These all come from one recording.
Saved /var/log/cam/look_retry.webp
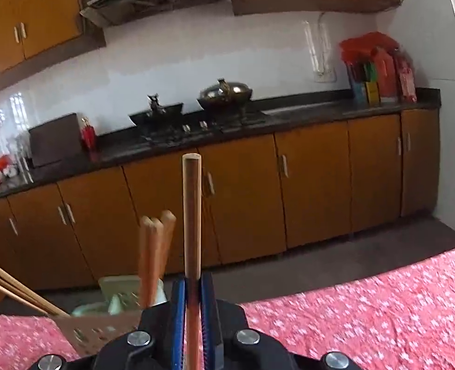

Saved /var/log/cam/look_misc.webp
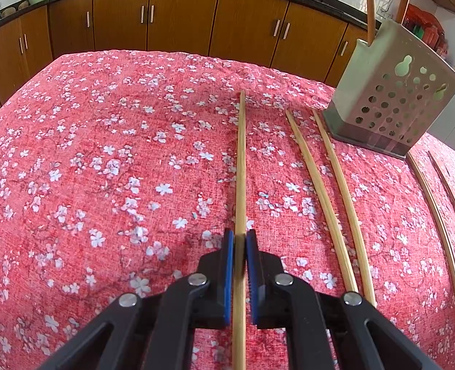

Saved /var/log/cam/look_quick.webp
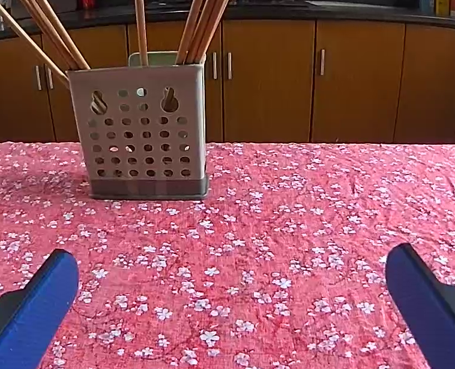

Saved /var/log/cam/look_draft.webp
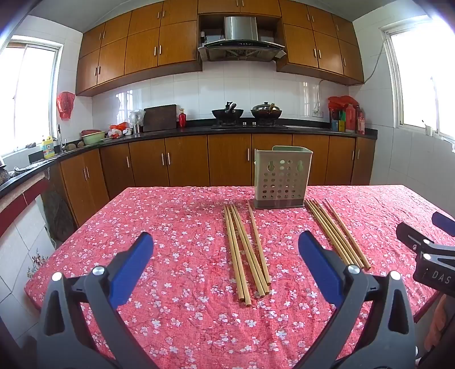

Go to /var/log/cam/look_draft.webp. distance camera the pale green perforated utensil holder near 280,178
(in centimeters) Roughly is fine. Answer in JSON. {"result_cm": 39}
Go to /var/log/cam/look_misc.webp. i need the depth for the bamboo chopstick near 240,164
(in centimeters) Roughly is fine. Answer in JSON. {"result_cm": 17}
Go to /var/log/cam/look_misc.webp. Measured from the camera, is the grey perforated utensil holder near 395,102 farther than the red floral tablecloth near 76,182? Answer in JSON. {"result": true}
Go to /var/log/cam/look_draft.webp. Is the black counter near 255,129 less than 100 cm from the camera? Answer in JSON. {"result": false}
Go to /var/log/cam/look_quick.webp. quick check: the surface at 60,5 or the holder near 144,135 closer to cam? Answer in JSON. {"result": "holder near 144,135"}
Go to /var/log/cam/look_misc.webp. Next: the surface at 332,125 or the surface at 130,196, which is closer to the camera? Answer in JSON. {"result": "surface at 130,196"}
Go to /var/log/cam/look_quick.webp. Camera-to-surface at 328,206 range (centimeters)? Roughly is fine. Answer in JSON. {"result_cm": 38}
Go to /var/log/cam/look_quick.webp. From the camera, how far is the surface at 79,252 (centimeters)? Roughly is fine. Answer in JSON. {"result_cm": 31}
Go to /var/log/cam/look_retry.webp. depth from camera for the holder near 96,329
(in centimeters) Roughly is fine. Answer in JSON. {"result_cm": 26}
